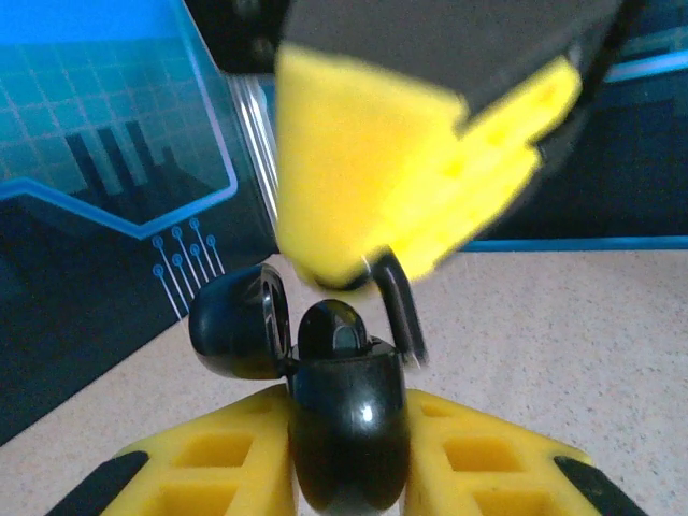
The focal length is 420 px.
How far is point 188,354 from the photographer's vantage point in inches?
21.43

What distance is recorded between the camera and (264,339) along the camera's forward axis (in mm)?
64

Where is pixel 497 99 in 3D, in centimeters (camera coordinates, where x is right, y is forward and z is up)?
(2.3, 6.4, 2.4)

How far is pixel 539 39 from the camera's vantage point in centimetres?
6.3

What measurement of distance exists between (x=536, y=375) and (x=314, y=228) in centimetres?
35.3

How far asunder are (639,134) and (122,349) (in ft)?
2.392

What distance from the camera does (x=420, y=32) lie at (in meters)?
0.066

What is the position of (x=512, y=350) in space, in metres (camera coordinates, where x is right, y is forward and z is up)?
(0.161, 0.400, -0.090)

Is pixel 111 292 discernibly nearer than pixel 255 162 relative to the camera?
Yes

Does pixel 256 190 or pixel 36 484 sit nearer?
pixel 36 484

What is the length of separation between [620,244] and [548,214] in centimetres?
9.9

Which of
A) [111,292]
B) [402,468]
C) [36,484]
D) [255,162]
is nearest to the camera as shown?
[402,468]

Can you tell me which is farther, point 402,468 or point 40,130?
point 40,130

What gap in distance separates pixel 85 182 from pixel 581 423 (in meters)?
0.604

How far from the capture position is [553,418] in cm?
31.6

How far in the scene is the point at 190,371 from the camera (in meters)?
0.504

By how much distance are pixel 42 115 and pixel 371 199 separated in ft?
1.937

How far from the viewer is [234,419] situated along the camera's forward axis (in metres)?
0.069

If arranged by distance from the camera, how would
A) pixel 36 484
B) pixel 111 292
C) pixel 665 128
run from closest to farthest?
1. pixel 36 484
2. pixel 665 128
3. pixel 111 292

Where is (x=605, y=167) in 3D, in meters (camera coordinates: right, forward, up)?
(0.343, 0.543, 0.118)

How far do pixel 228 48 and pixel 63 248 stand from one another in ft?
1.601

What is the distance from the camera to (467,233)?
10.9cm

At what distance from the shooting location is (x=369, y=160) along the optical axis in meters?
0.067
